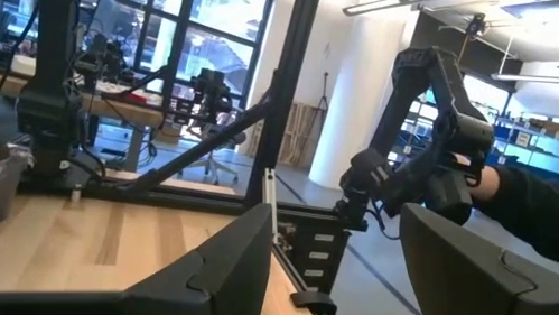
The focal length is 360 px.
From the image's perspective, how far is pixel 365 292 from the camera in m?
2.381

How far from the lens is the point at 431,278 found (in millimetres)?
83

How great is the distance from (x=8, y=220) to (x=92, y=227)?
97 mm

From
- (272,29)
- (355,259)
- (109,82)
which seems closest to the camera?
(109,82)

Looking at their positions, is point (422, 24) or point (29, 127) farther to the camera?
point (422, 24)

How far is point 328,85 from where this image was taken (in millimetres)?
4549

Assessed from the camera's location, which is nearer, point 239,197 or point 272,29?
point 239,197

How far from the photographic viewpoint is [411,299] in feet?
7.929

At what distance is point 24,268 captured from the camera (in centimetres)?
41.3

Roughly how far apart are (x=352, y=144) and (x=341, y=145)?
14.1 cm

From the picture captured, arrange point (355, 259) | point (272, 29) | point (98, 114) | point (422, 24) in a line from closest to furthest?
point (98, 114) < point (355, 259) < point (272, 29) < point (422, 24)

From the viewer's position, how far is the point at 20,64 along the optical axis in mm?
1823

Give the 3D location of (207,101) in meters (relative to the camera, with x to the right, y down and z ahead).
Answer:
(-0.456, -0.362, 2.390)

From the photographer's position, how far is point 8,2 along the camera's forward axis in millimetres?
3684

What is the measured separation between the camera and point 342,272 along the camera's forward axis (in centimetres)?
258.9

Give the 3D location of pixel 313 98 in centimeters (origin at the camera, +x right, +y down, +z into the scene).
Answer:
(44.4, -76.6, 467.1)

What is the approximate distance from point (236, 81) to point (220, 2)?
0.885 m

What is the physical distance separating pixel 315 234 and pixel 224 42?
12.483ft

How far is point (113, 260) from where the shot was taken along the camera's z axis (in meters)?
0.468

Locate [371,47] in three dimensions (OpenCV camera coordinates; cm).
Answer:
(111.1, -132.1, 427.7)

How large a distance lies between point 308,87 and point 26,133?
4256 millimetres

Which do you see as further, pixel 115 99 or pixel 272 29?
pixel 272 29

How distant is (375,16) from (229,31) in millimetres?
1742
